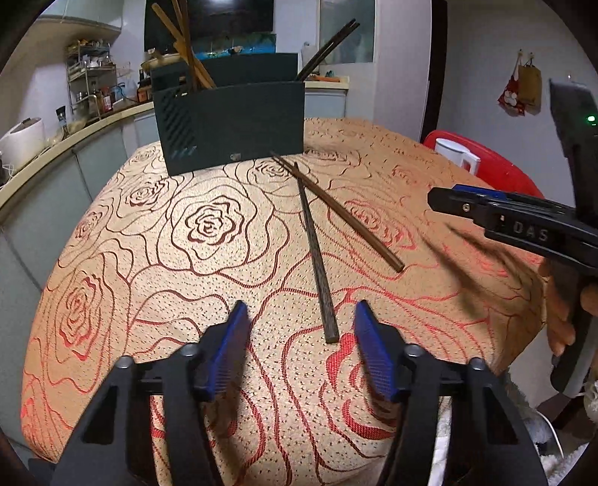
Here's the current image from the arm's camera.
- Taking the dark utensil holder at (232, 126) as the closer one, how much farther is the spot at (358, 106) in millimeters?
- The gap is 698 mm.
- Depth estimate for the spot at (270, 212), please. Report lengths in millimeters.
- It's about 212 mm away.
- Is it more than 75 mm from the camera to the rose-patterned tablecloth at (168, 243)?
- yep
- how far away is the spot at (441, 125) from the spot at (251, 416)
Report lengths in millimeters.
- It comes to 2595 mm.
